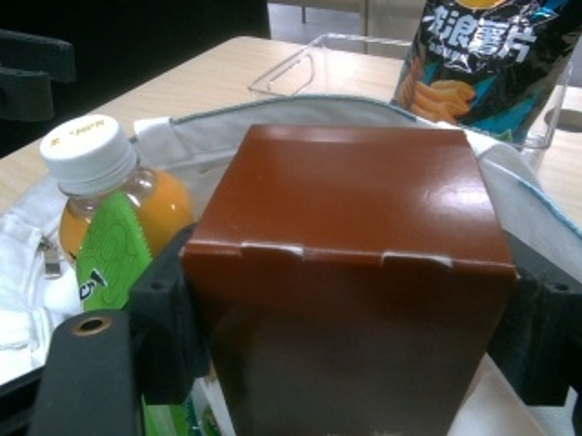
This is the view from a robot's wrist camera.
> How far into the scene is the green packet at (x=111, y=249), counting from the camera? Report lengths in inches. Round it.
6 inches
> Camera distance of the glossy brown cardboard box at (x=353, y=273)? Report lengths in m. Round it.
0.07 metres
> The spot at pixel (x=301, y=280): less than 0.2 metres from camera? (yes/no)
yes
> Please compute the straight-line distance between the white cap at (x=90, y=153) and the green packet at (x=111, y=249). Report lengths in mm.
35 millimetres
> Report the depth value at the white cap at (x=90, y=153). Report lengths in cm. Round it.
14 centimetres
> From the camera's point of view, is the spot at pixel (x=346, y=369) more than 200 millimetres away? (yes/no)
no
